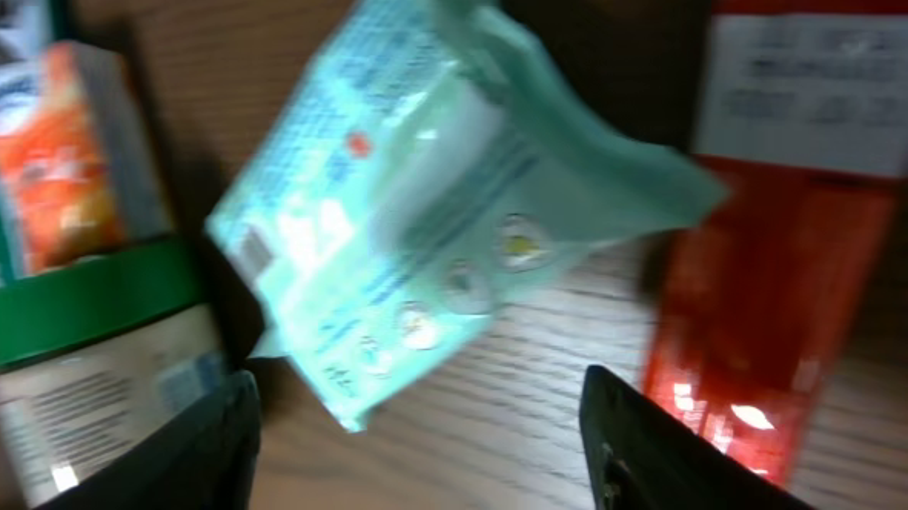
end-effector offset to the pale teal pouch at (438, 182): Right by 5 mm, up by 38 mm, forward by 24 mm.
TCP delta to the red packet at (804, 112): Right by 68 mm, up by 54 mm, forward by 14 mm.
